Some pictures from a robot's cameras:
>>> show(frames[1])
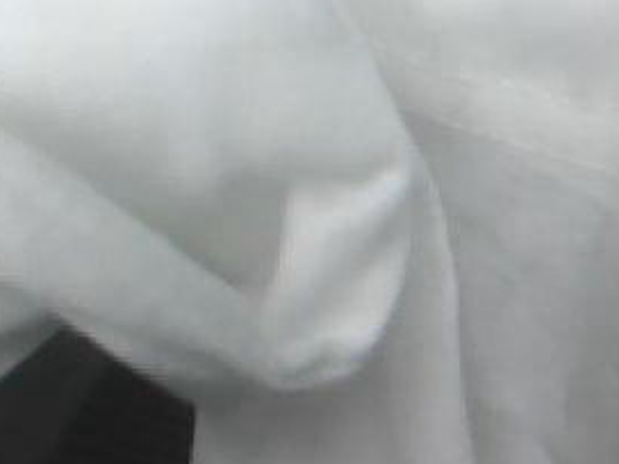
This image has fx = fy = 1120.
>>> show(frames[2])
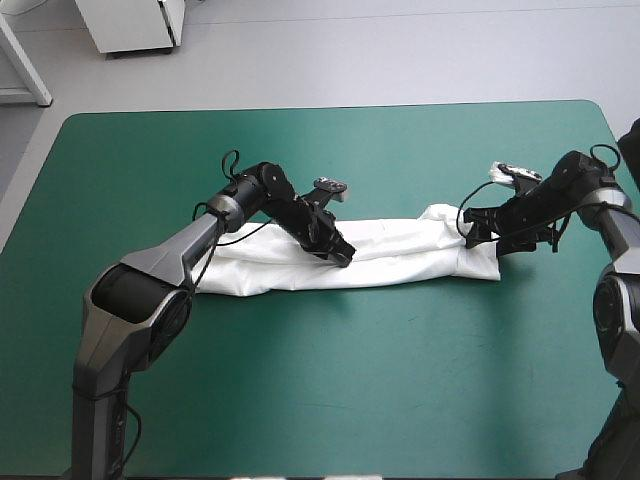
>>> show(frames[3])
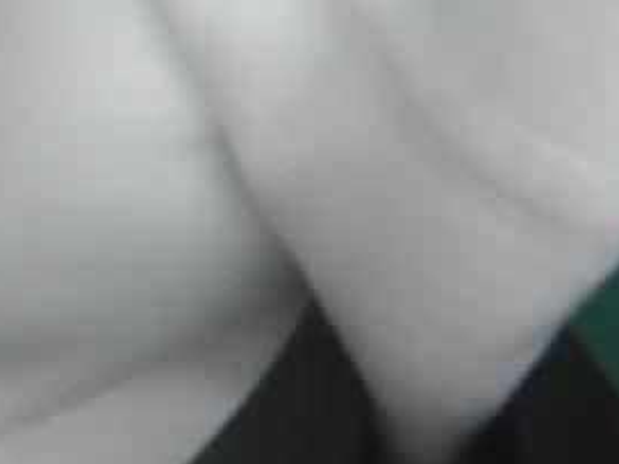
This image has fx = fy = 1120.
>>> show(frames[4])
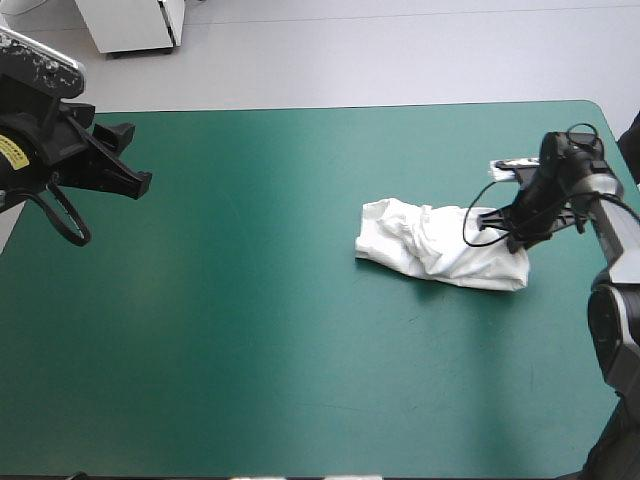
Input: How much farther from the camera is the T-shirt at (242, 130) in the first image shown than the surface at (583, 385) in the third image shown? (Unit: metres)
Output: 0.023
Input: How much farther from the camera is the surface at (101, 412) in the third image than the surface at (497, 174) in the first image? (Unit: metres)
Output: 0.023
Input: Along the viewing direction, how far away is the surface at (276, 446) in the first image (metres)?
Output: 0.132
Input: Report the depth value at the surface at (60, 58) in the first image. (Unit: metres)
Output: 0.115
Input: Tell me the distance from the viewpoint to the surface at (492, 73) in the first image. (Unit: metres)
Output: 0.118
